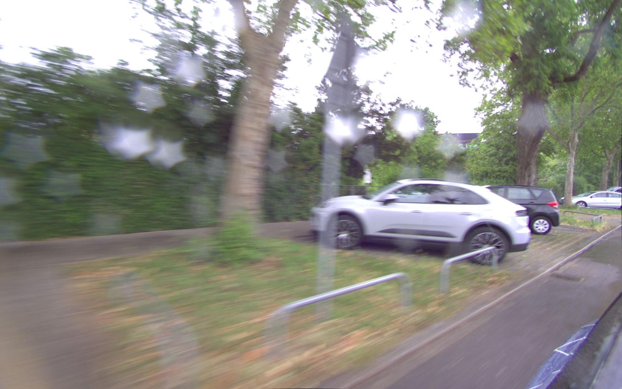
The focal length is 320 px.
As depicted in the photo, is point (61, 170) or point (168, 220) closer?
point (61, 170)

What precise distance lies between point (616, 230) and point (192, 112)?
15829 mm

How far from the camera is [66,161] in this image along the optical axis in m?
6.80

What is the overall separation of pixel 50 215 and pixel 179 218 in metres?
2.70

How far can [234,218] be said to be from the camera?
547 cm

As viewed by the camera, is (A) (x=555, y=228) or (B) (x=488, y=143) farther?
(B) (x=488, y=143)

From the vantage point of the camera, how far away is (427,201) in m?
6.74

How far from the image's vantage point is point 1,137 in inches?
255

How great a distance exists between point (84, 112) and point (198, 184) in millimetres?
3011

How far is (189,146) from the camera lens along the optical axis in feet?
29.7

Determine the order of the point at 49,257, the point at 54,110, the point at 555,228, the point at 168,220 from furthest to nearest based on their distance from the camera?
the point at 555,228 → the point at 168,220 → the point at 54,110 → the point at 49,257

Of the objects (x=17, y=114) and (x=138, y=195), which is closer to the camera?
(x=17, y=114)

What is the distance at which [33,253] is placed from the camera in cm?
559

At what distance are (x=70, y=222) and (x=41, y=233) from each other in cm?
53

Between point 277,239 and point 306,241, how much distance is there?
78 cm

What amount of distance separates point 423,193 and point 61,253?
7814 mm

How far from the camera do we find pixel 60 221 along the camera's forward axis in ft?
23.1

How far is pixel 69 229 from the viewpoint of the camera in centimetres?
707

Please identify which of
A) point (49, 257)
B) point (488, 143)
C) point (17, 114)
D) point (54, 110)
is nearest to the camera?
point (49, 257)

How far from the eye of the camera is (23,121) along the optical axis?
7.03 metres

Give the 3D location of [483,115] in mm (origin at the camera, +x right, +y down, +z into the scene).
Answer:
(14842, -6055, 27083)

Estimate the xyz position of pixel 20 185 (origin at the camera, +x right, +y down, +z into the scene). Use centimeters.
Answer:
(-583, -10, 655)

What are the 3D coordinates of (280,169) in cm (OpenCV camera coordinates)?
(-95, -73, 1145)
